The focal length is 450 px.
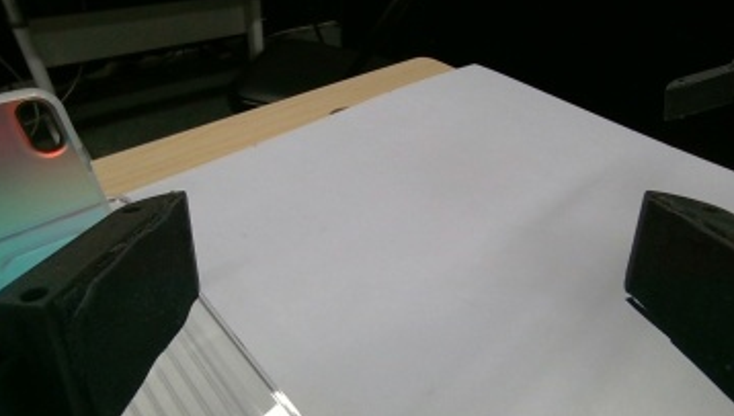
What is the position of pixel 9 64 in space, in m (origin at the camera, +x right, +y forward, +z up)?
(-1.194, 1.514, 0.480)

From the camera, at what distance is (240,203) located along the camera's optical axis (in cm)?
39.5

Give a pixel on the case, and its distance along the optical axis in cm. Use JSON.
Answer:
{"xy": [21, 189], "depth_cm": 24.8}

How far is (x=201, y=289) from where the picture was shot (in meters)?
0.322

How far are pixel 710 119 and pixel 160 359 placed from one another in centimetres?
79.7

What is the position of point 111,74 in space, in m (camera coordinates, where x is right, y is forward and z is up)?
(-1.064, 1.878, 0.557)

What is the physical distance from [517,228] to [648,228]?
0.320 m

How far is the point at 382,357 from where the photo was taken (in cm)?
29.0

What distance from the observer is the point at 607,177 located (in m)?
0.469

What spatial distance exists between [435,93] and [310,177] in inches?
9.83

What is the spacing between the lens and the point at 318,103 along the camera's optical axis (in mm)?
582

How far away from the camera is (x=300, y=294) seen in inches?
12.77

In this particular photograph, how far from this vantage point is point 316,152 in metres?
0.463

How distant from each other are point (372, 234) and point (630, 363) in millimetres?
211

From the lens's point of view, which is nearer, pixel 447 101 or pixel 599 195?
pixel 599 195

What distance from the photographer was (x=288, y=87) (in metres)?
0.999

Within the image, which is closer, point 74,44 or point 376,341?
point 376,341

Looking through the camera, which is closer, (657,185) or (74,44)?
(657,185)
